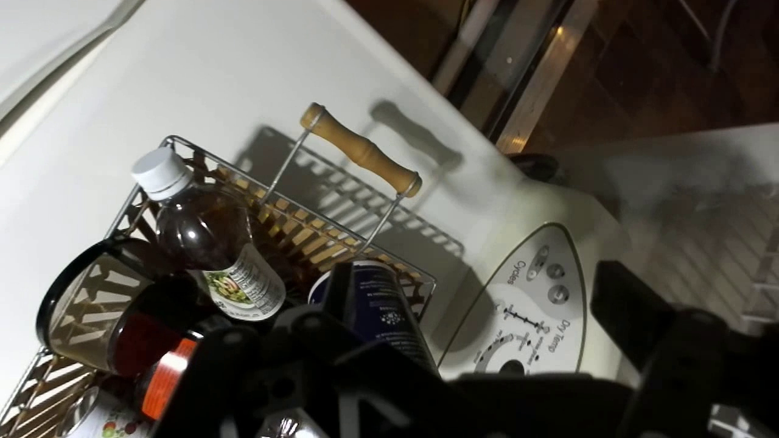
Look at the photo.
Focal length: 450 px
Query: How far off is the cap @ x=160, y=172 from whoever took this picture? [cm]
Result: about 28.7 cm
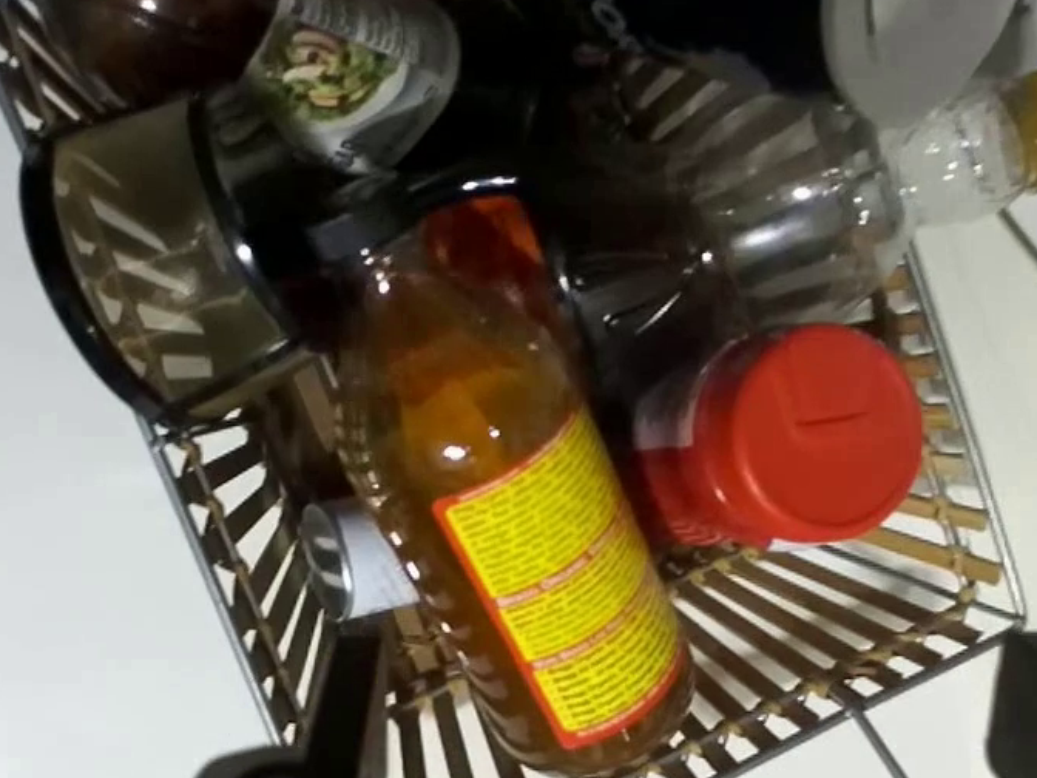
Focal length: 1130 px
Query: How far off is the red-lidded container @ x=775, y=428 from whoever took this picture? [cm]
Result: about 31.8 cm
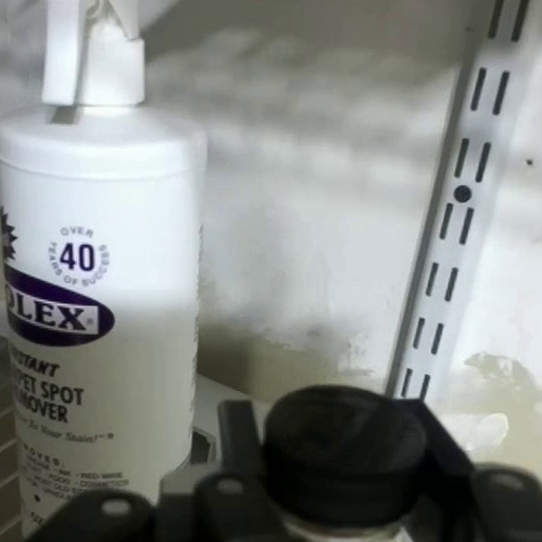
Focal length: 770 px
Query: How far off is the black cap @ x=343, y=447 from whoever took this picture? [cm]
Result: about 14.6 cm
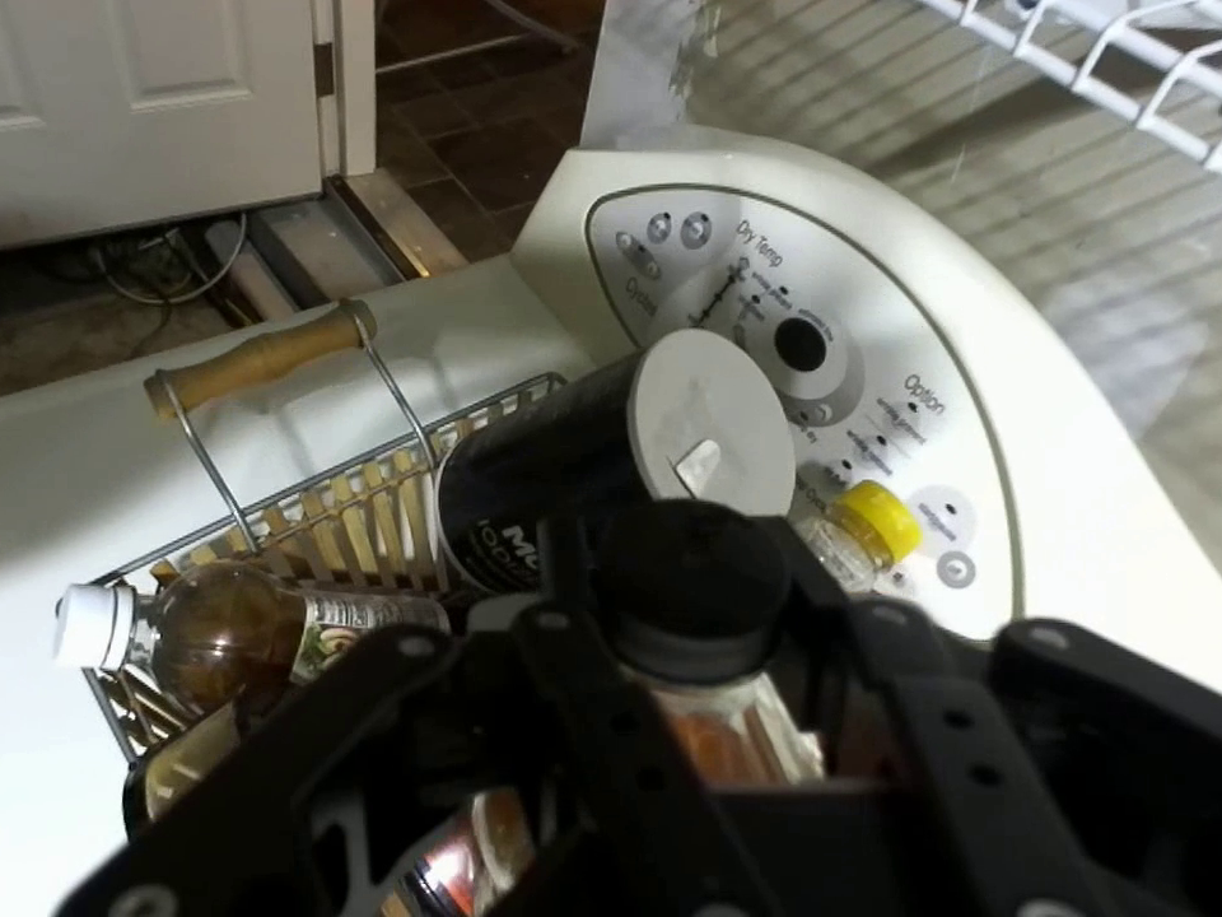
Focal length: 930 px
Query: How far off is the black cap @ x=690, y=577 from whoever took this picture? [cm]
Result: about 14.5 cm
